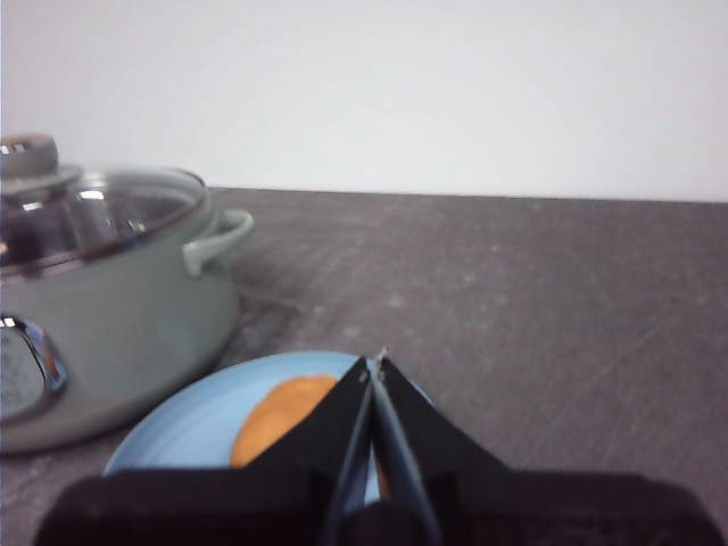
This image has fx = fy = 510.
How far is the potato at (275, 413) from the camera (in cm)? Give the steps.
Actual span ≈ 7.0 cm
Edge pixels: (232, 450), (324, 374)
Span in pixels = sqrt((324 - 232)^2 + (450 - 374)^2) = 119 px
Distance from the camera = focal length * actual span / span in pixels = 510 * 7.0 / 119 = 30.0 cm
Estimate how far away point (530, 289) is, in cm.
50.9
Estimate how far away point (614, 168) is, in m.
0.714
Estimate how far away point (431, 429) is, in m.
0.092
